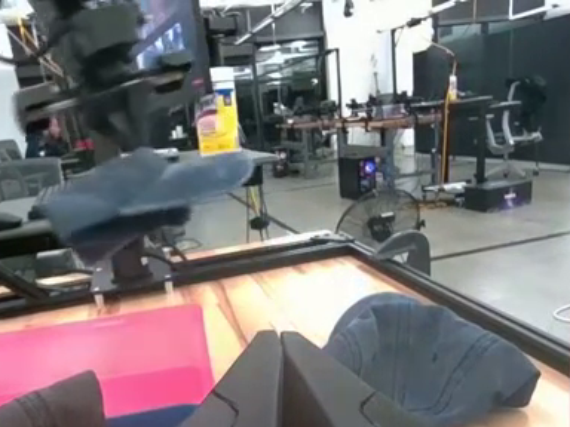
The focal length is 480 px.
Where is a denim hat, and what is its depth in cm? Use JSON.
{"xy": [444, 368], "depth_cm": 39.3}
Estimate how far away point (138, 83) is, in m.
0.457
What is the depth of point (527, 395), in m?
0.366
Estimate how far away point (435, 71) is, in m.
4.395
